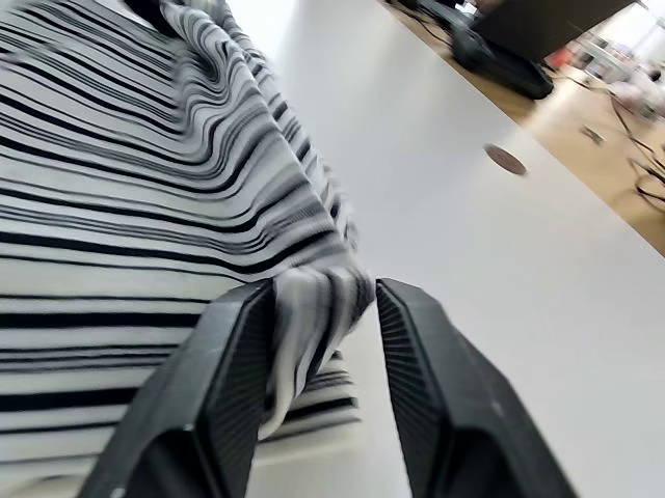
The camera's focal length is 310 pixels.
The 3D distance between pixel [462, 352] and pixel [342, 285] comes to 0.041 metres.
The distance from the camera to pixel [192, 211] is 0.141 metres.
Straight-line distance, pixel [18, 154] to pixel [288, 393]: 0.144 metres.
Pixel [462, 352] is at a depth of 0.063 metres.
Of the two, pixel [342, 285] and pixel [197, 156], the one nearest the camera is pixel [342, 285].
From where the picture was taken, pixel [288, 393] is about 0.094 metres away.
